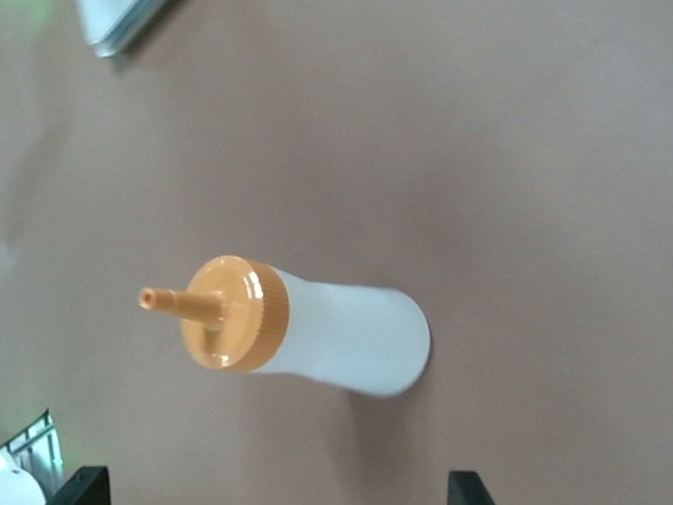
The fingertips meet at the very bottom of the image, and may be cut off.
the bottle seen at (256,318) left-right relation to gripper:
left
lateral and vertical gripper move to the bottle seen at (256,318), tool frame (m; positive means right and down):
-0.017, -0.030
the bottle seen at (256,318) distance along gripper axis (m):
0.090
